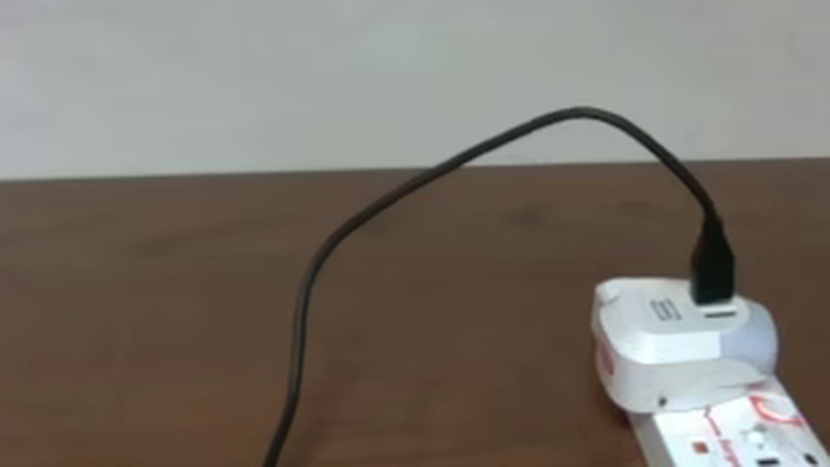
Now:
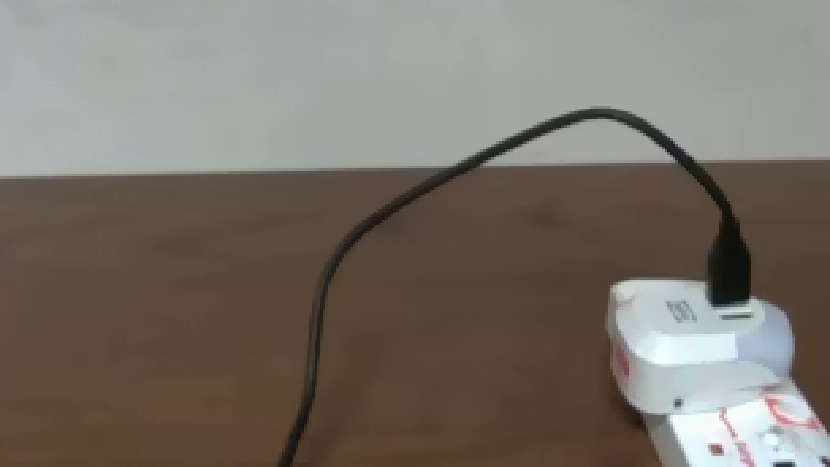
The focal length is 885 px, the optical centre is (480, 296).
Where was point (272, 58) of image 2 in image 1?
[257, 60]
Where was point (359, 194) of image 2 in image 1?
[341, 195]
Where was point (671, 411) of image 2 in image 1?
[655, 409]
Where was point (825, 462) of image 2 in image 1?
[809, 460]
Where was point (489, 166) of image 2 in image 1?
[471, 167]
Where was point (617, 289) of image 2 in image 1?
[601, 288]
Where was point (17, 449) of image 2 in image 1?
[0, 453]
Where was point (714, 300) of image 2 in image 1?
[698, 298]
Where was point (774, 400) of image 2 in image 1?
[758, 398]
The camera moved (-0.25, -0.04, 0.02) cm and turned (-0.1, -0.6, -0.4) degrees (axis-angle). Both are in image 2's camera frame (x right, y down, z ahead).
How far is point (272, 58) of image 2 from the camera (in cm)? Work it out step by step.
Same point in image 1: (257, 60)
Lens distortion: small
Without the rotation = (257, 60) rotated by (0.1, 0.6, 0.4) degrees = (268, 57)
Shift in x = 268 - 272 = -4 px, too small to triangulate
Depth: about 56.2 cm
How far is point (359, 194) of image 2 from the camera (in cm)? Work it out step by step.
Same point in image 1: (341, 195)
Lens distortion: small
Without the rotation = (341, 195) rotated by (0.1, 0.6, 0.4) degrees = (351, 193)
Shift in x = 351 - 359 = -8 px, too small to triangulate
Depth: about 57.2 cm
